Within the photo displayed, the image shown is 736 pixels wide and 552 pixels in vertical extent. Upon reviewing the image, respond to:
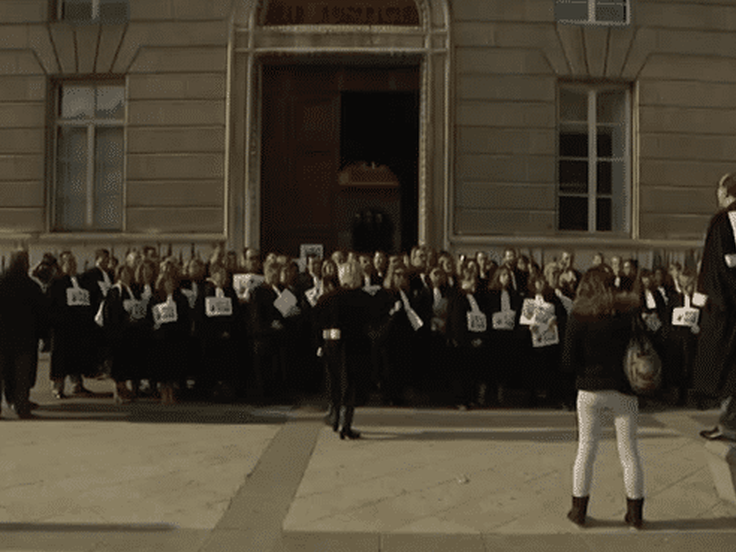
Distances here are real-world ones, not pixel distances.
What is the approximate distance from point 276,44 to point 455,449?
30.3 ft

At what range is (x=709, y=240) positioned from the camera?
5781 mm

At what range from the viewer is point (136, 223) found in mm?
14186

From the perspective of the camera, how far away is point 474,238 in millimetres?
13868

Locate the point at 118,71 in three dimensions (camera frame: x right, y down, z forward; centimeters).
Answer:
(-449, -370, 1421)

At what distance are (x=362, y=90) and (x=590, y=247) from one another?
16.8 feet

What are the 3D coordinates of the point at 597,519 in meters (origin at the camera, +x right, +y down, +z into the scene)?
(1.49, 1.59, 5.09)

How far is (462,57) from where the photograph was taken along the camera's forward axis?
14.0 metres

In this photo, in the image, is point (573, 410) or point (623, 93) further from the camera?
point (623, 93)

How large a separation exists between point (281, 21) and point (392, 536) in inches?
446

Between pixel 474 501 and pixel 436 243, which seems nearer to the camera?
pixel 474 501

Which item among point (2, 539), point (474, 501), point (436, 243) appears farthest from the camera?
point (436, 243)

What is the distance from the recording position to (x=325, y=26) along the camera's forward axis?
1396 cm

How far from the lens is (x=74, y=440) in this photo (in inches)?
294

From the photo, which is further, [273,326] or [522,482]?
[273,326]

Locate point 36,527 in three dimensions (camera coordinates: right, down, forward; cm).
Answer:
(-205, 156, 491)

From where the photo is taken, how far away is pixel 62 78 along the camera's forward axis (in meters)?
14.5

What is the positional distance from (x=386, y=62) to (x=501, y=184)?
3.10 metres

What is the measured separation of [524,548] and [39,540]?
112 inches

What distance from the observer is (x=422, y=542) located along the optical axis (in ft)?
15.4

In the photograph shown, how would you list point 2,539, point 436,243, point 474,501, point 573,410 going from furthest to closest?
point 436,243 → point 573,410 → point 474,501 → point 2,539

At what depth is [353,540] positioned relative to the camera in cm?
471

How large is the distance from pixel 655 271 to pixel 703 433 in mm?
4689
